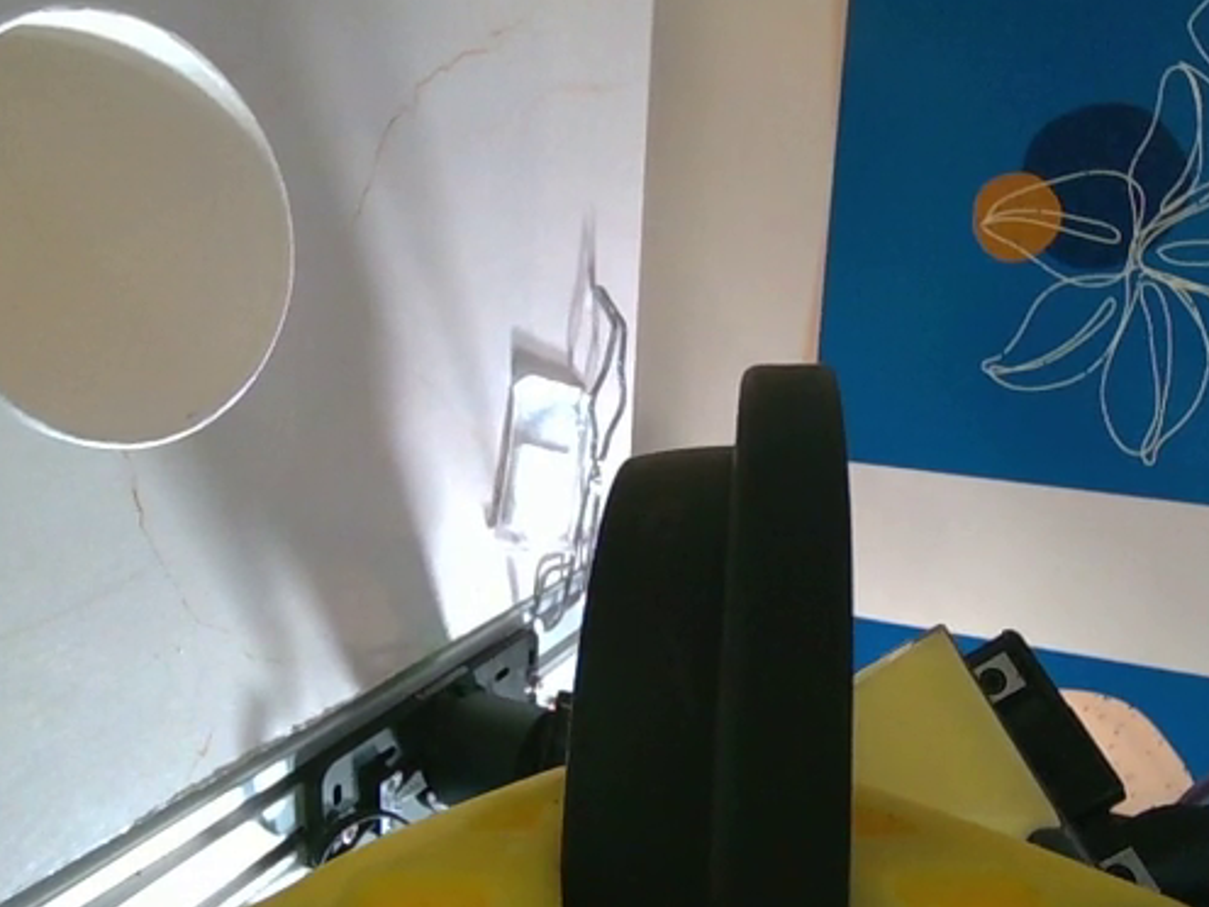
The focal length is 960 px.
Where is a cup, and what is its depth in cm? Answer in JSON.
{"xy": [96, 206], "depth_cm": 23.7}
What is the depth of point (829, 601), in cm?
7.4
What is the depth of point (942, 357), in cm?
70.7
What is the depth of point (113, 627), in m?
0.327
